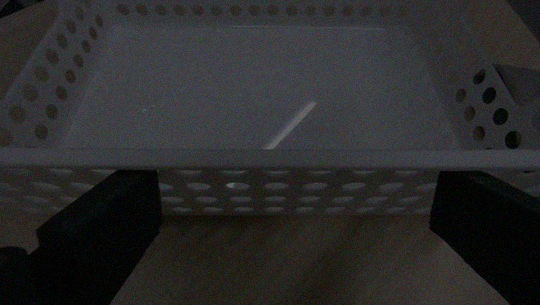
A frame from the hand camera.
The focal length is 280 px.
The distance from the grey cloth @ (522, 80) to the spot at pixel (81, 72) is 27.3 cm.
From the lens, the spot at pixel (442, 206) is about 8.0 cm away.
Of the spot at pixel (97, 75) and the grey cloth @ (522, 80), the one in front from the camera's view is the grey cloth @ (522, 80).
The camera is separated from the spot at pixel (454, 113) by 17.2 cm.
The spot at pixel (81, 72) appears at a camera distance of 18.7 cm.
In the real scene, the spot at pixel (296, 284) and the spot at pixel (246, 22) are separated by 18.8 cm, point to point.
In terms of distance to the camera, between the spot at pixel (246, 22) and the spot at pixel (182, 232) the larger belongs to the spot at pixel (246, 22).
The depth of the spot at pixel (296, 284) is 13.1 cm.
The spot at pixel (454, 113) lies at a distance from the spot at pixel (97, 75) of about 24.0 cm.
